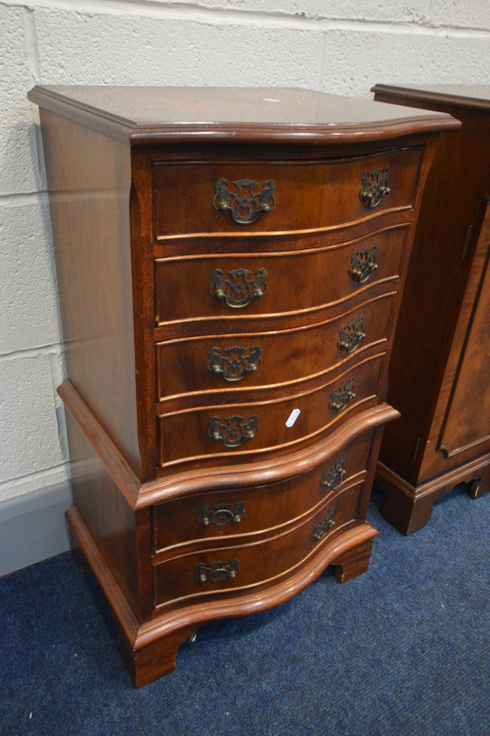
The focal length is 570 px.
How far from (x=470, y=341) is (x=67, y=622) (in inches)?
45.3

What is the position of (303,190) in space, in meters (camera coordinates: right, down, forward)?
(0.08, -0.25, 0.81)

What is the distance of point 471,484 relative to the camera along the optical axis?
70.2 inches

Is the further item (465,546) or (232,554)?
(465,546)

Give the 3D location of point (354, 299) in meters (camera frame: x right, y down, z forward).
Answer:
(0.19, -0.12, 1.00)

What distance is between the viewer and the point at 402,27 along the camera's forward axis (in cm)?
145

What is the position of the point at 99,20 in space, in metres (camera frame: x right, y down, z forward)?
(-0.27, -0.64, 1.05)

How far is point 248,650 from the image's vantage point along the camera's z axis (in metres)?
1.25

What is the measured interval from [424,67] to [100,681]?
5.58 ft

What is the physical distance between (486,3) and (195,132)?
1306 mm

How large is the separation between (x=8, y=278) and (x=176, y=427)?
51cm

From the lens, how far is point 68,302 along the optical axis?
3.74 feet

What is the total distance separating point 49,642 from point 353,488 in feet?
2.48

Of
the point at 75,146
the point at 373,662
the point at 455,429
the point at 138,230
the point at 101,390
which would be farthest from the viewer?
the point at 455,429

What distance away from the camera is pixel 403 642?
1.30m

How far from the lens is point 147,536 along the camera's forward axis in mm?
1003

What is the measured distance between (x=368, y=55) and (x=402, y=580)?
52.4 inches

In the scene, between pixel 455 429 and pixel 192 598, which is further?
pixel 455 429

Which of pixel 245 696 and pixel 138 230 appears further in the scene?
pixel 245 696

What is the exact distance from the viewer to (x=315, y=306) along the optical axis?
3.04 feet

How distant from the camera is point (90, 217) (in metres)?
0.90

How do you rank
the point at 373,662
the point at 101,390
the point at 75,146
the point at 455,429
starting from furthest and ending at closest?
the point at 455,429 > the point at 373,662 > the point at 101,390 > the point at 75,146

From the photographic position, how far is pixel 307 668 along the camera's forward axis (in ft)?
4.01
